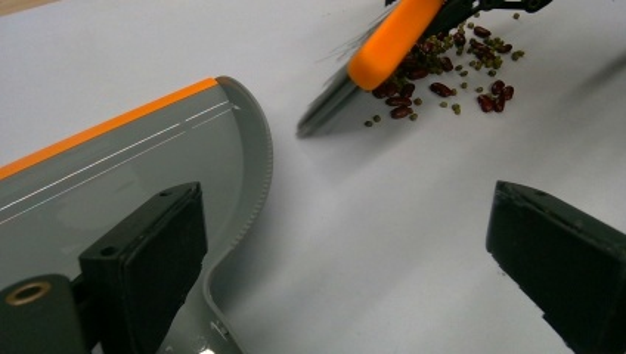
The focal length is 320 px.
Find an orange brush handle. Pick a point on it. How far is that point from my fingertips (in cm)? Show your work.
Where the fingertips would meet: pixel (340, 198), depth ≈ 11.4 cm
Orange brush handle: pixel (374, 62), depth ≈ 15.8 cm
Ahead = object depth - fingertip depth = 15.8 - 11.4 = 4.4 cm
Right of the fingertips ≈ 2.1 cm
Down from the fingertips ≈ -6.4 cm
Straight-line distance = √(ahead² + right² + down²) = √(4.4² + 2.1² + (-6.4)²) = 8.0 cm
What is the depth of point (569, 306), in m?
0.068
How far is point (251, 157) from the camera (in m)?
0.193
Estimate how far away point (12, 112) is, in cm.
22.3
